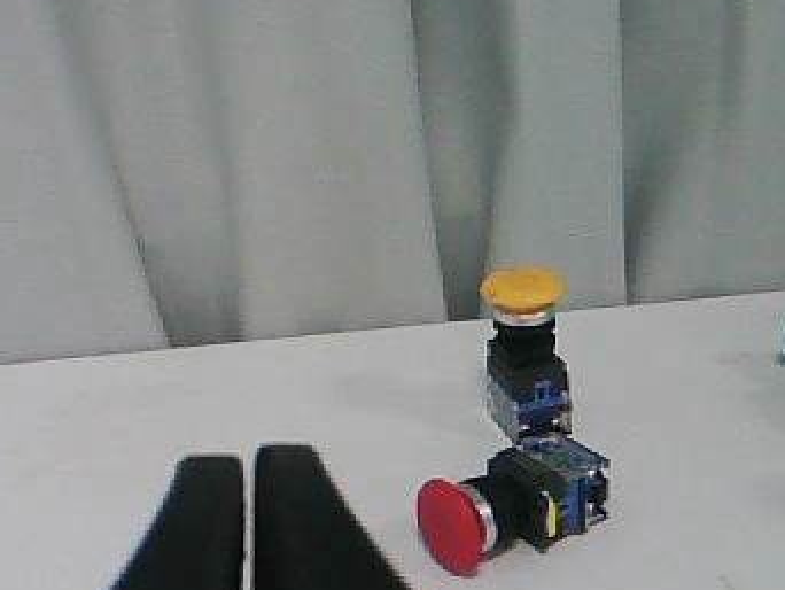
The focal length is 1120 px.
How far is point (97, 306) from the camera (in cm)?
68.6
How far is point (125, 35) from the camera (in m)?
0.637
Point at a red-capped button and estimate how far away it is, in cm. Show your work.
Pixel: (451, 522)
Edge pixels: (429, 481), (474, 571)
Size in pixels = √((474 − 429)² + (571 − 481)²) = 101 px
Actual size ≈ 3.8 cm
Distance from the camera = focal length × actual size ÷ size in pixels = 1120 × 3.8 ÷ 101 = 42.1 cm
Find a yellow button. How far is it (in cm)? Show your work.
Pixel: (522, 292)
Edge pixels: (480, 291), (565, 291)
Size in pixels = 565 − 480 = 85 px
Actual size ≈ 3.8 cm
Distance from the camera = focal length × actual size ÷ size in pixels = 1120 × 3.8 ÷ 85 = 50.1 cm
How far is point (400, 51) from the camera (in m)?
0.611
